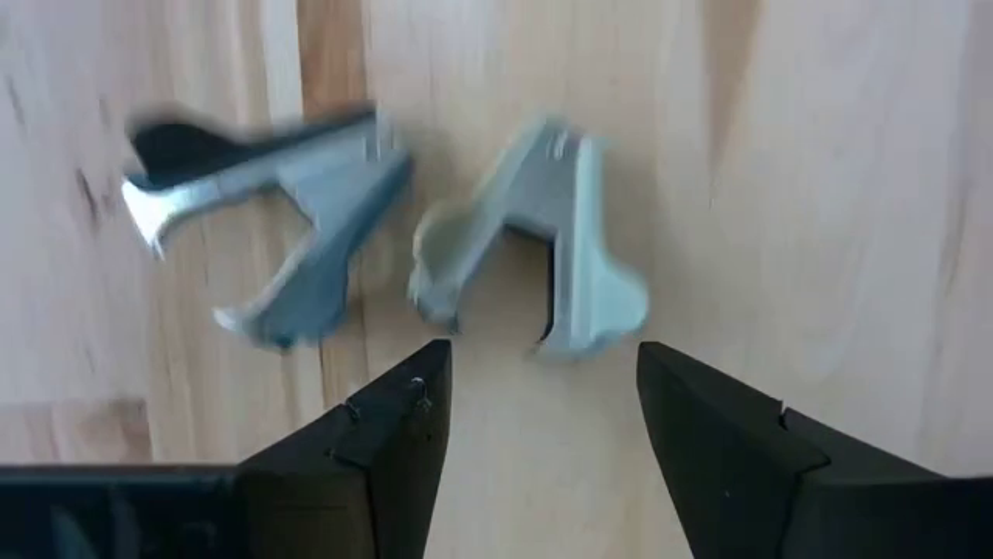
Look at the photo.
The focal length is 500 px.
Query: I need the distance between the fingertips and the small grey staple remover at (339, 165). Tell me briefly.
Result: The small grey staple remover at (339, 165) is 6.4 centimeters away.
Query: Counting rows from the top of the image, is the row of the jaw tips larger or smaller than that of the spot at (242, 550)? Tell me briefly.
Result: The row number is smaller for the jaw tips.
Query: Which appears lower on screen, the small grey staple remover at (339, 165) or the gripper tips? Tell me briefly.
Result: In the camera image, the gripper tips appear lower than the small grey staple remover at (339, 165).
